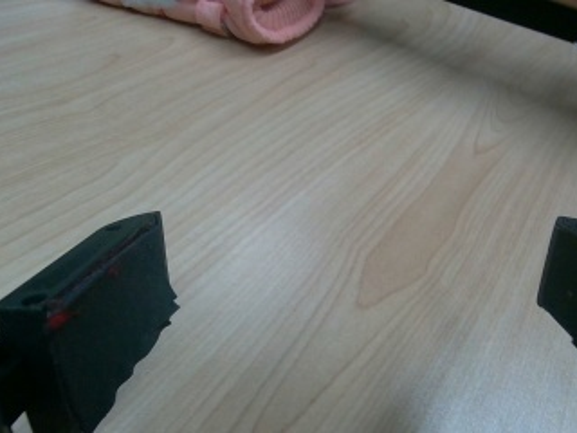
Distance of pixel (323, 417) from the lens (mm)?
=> 114 mm
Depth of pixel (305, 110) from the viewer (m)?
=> 0.229 m
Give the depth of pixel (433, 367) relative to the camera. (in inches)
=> 5.0 in
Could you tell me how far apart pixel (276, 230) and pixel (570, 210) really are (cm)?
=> 14.7 cm
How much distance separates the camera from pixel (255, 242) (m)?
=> 0.159 m
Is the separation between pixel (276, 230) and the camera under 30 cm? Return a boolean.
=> true
